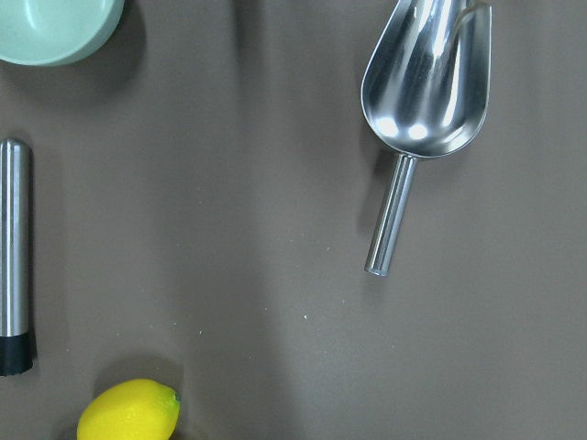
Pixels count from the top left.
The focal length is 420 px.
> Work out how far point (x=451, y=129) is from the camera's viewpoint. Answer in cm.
34.7 cm
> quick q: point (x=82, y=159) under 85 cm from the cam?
yes
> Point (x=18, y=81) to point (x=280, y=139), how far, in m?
0.242 m
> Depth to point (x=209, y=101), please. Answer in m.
0.378 m
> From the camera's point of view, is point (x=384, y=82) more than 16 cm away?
yes
